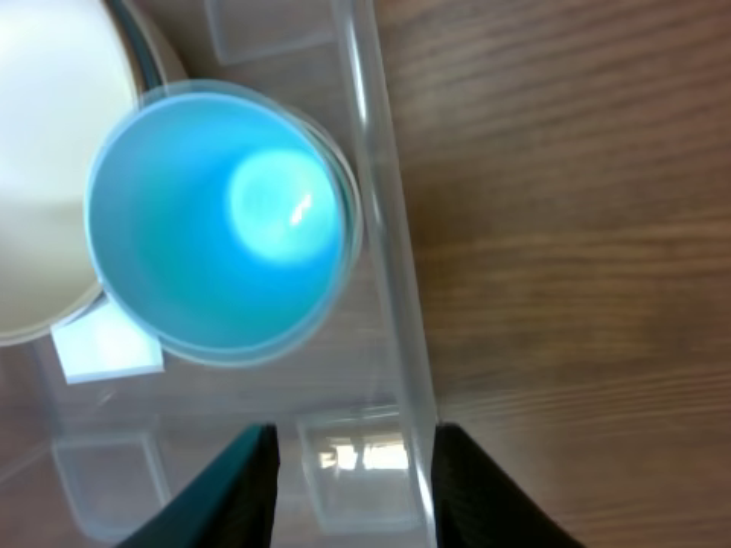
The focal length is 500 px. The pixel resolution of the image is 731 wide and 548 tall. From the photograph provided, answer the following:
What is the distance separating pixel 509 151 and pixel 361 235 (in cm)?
8.7

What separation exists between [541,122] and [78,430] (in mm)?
340

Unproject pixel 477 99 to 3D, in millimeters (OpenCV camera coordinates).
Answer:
(55, -86, 246)

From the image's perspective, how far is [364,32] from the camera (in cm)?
24.4

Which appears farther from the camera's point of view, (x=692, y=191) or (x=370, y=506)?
(x=370, y=506)

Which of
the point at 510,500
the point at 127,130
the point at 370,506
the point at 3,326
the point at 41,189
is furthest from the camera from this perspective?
the point at 370,506

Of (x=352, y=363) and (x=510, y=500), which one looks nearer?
(x=510, y=500)

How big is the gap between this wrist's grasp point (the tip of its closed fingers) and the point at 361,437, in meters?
0.212

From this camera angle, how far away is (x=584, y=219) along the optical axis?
253 millimetres

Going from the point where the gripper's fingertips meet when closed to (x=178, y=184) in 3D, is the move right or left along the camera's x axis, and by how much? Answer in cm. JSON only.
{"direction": "left", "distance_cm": 6.5}

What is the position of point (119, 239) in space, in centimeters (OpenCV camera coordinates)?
(-7.8, -1.1, 15.3)

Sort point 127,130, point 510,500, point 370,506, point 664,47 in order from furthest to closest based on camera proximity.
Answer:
point 370,506, point 664,47, point 127,130, point 510,500

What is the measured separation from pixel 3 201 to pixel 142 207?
15.3 cm

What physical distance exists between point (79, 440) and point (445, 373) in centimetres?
24.8

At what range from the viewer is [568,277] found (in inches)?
10.28

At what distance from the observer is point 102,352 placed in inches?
11.93

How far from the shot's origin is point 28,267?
245 millimetres

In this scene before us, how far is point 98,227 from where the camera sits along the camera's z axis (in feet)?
0.479

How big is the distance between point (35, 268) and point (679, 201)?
0.324 meters

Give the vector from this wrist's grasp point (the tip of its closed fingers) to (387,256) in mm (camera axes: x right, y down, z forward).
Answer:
(16, -44, 175)

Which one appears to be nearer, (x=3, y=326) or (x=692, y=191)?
(x=3, y=326)

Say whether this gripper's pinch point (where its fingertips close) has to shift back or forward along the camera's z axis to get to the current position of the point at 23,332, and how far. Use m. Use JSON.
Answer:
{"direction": "forward", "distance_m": 0.106}

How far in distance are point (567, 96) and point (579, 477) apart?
209mm

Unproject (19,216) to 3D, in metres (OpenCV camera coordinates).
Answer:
(-0.187, -0.031, 0.258)

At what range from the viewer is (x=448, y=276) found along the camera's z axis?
10.57 inches

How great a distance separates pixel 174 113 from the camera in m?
0.149

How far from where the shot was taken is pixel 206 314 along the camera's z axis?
169 millimetres
